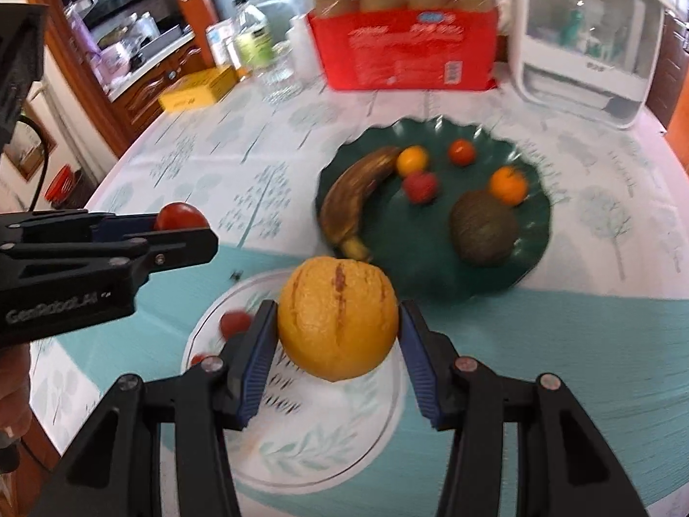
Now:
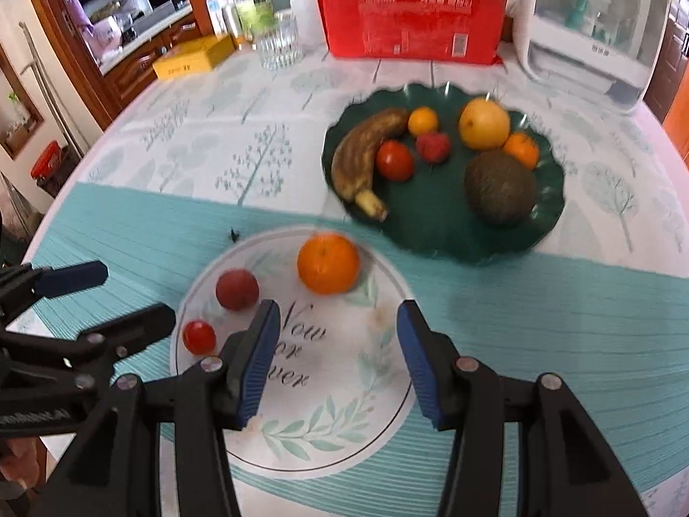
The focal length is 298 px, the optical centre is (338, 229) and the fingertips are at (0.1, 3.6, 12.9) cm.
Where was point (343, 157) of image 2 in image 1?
[332, 203]
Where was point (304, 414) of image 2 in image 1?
[296, 438]
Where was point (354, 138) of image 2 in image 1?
[343, 183]
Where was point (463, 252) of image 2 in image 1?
[444, 294]
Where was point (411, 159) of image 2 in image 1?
[398, 201]
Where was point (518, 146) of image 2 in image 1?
[504, 181]
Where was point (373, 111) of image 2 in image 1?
[364, 151]
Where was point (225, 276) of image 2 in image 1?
[227, 316]
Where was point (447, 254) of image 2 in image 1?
[428, 296]
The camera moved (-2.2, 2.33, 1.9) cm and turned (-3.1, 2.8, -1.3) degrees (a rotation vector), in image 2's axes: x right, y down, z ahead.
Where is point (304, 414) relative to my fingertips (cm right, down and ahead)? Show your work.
Same point in image 1: (296, 438)
Lens distortion: too large to triangulate
Depth ≈ 17.5 cm
Right of the camera ≈ -2.3 cm
Down from the camera ≈ 12.7 cm
From the fingertips = (right, down, depth) − fingertips = (-2.3, 12.7, 17.5) − (0.1, 3.6, 12.9) = (-2.4, 9.1, 4.6) cm
Is that point where the fingertips would close? no
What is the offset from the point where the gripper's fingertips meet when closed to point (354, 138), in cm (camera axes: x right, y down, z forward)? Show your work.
Same point in image 1: (343, 183)
Lens distortion: too large to triangulate
Depth ≈ 25.4 cm
Right of the camera ≈ 1.5 cm
Down from the camera ≈ -8.0 cm
From the fingertips = (right, down, depth) − fingertips = (1.5, -8.0, 25.4) − (0.1, 3.6, 12.9) = (1.4, -11.6, 12.5) cm
Is that point where the fingertips would close? no
